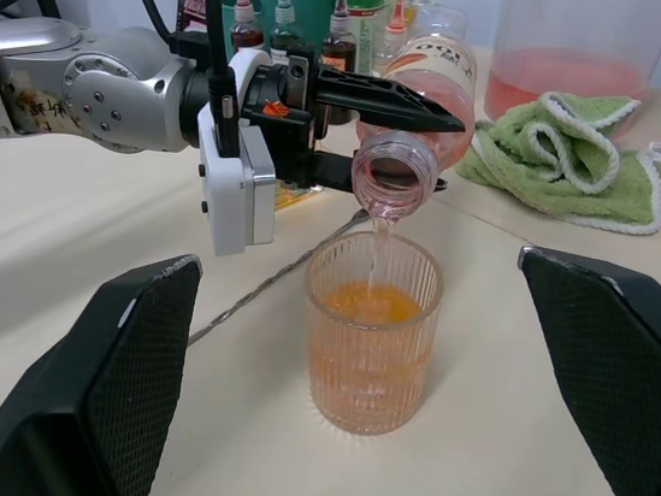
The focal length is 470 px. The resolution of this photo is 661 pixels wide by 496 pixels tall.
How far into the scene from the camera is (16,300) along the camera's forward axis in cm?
33.8

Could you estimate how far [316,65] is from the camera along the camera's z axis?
0.728ft

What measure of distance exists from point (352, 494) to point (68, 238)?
30.7cm

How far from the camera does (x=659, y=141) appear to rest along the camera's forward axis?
0.496 metres

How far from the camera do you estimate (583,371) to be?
3.24 inches

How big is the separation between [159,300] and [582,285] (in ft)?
0.234

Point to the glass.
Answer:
(371, 344)

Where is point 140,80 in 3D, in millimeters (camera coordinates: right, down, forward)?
(-92, -81, 222)

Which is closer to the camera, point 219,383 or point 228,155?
point 228,155

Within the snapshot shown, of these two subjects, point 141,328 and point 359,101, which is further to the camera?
point 359,101

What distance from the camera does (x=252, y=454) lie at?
260mm

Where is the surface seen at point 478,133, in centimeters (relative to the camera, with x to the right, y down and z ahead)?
(14.5, -11.3, 46.2)

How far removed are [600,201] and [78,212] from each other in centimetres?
45.7

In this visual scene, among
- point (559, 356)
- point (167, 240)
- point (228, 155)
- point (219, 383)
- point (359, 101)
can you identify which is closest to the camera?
point (559, 356)

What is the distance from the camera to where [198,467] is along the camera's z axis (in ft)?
0.831

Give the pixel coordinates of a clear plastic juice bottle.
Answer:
(412,140)

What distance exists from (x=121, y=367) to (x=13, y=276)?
1.197ft

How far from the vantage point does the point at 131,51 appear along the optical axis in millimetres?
227

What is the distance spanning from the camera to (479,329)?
324 millimetres
